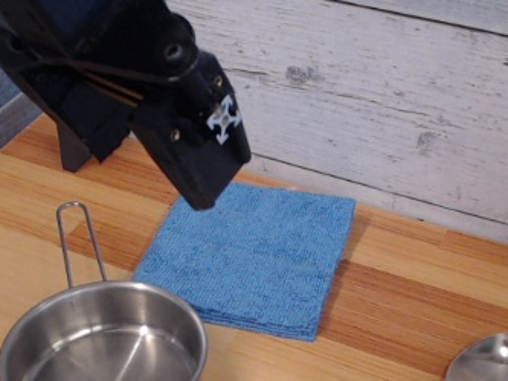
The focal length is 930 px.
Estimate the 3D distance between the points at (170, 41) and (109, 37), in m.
0.022
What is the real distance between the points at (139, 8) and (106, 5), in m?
0.011
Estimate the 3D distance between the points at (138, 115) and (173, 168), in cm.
2.3
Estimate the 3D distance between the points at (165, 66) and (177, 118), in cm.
2.3
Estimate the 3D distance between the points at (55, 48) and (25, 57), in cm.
4.2
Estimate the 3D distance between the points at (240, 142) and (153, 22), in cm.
5.5
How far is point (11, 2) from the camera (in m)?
0.248
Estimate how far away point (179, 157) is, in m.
0.265
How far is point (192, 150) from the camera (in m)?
0.267
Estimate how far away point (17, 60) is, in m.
0.293
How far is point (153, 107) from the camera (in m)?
0.253
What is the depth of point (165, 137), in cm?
25.8
